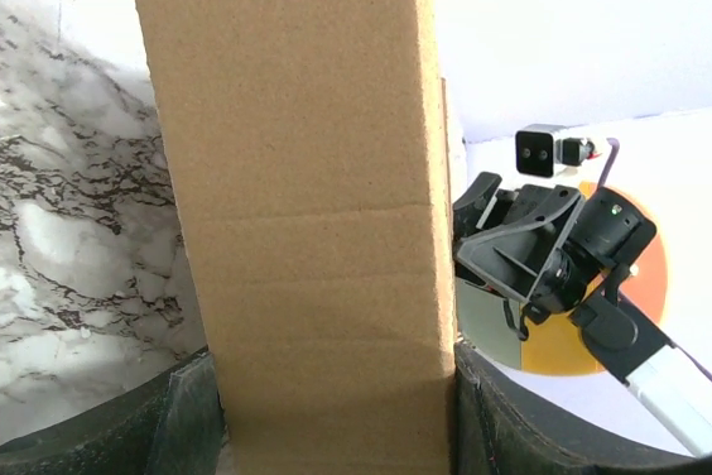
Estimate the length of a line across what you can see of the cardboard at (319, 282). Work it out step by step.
True span ≈ 6.2 cm
Edge pixels: (198, 296), (450, 267)
Span in pixels = √((450 - 198)² + (296 - 267)²) = 254 px
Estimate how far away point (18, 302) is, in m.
0.130
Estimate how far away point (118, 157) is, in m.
0.162
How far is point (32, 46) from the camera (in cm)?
13.5
